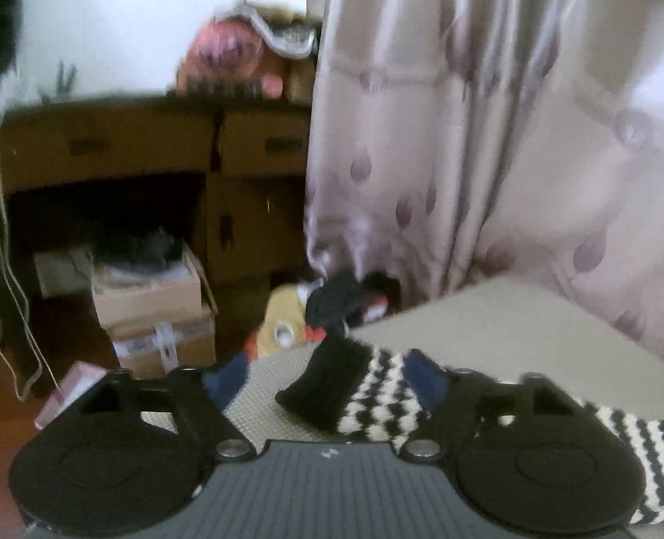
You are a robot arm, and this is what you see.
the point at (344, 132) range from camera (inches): 27.4
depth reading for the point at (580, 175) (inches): 14.4
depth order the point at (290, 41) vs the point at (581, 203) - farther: point at (290, 41)
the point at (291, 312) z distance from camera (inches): 31.8
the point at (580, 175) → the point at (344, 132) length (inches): 20.0
